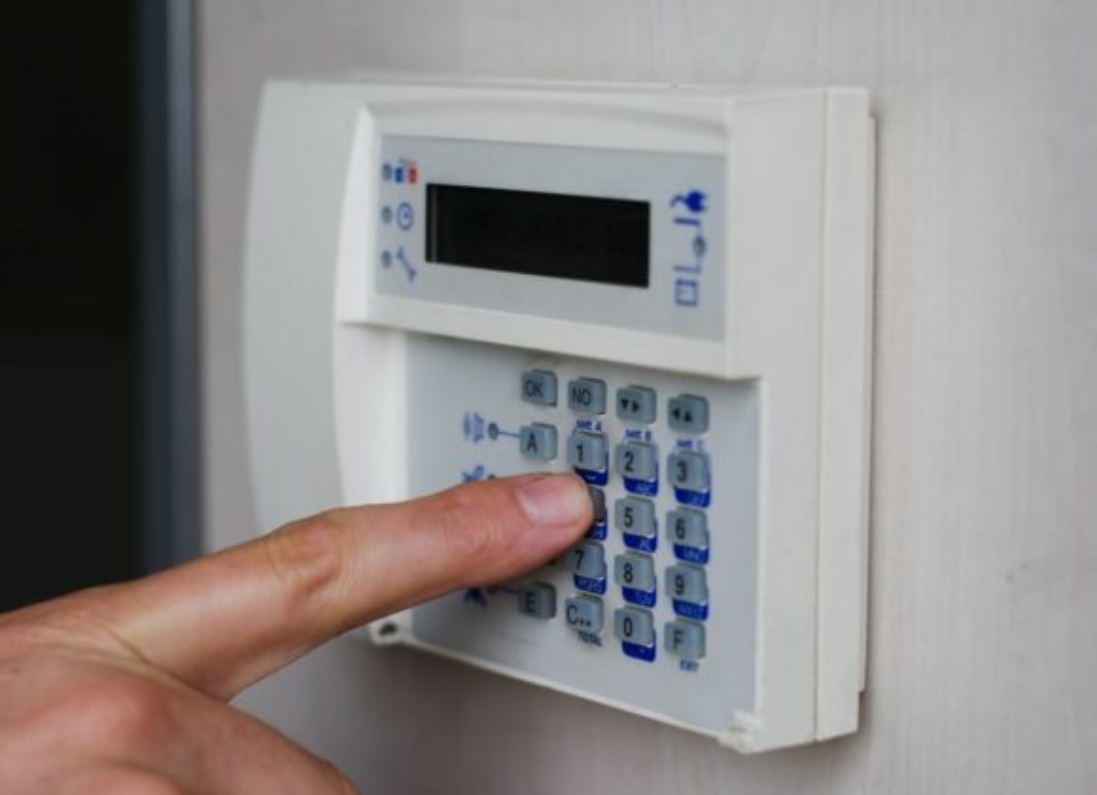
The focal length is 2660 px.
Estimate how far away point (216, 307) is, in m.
0.675
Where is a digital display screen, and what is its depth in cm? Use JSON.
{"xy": [539, 233], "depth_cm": 51.6}
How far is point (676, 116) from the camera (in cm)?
48.3
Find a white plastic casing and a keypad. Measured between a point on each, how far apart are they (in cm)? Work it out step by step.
White plastic casing: at (744, 356), depth ≈ 47.9 cm
Keypad: at (636, 512), depth ≈ 51.1 cm
Offset across the image ≈ 3.5 cm
Depth offset = 51.1 - 47.9 = 3.2 cm
Distance = √(offset across the image² + depth offset²) = √(3.5² + 3.2²) = 4.7 cm
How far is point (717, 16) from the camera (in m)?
0.523
